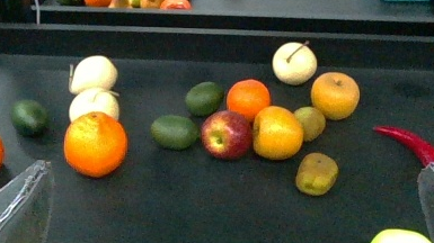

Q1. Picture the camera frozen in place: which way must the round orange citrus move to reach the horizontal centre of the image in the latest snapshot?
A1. Right

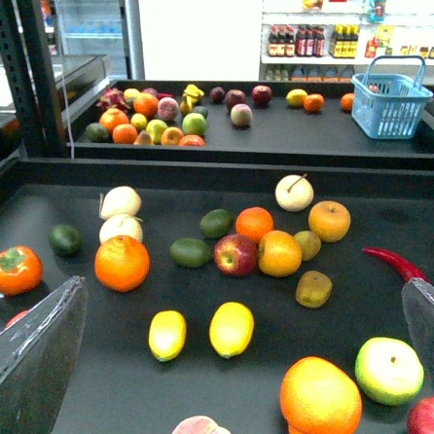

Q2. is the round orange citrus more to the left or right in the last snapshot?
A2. Left

